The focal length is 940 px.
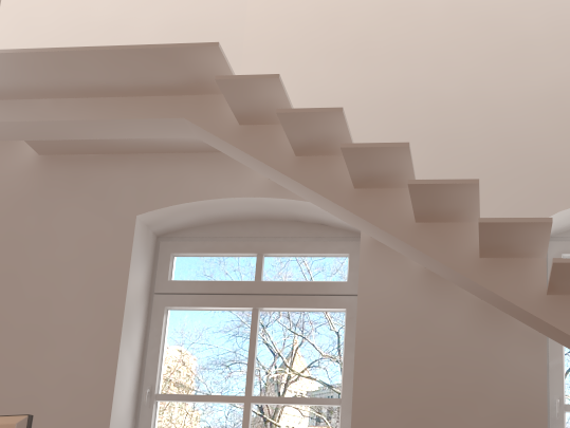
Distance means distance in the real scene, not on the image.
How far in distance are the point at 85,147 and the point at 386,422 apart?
7.80 ft

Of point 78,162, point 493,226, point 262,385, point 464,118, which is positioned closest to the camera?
point 493,226

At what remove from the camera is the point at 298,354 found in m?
7.12

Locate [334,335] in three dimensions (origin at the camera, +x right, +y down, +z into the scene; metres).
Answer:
(0.38, 0.93, 7.12)

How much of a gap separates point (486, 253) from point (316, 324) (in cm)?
315

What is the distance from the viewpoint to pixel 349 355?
522 cm

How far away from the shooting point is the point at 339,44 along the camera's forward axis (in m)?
5.60

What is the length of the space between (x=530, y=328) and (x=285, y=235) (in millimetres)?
1596

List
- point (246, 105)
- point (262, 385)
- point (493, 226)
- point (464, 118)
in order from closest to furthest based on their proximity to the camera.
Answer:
point (493, 226) < point (246, 105) < point (464, 118) < point (262, 385)

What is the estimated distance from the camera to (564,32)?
533 cm

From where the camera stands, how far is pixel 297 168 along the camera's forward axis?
460 centimetres

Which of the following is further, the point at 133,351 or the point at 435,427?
the point at 133,351

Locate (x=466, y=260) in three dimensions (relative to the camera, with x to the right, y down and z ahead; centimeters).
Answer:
(83, 21, 425)

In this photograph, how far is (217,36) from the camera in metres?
5.79

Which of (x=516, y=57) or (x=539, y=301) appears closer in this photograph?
(x=539, y=301)

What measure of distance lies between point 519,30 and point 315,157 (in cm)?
163

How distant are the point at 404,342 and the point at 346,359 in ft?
1.59

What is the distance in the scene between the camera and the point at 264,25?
18.9ft

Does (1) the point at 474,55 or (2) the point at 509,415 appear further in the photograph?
(1) the point at 474,55

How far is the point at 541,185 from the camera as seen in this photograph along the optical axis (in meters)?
5.02

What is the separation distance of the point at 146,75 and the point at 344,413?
2.08 m

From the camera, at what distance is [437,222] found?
4.35 m

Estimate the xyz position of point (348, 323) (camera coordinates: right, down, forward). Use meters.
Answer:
(0.36, 0.63, 5.30)
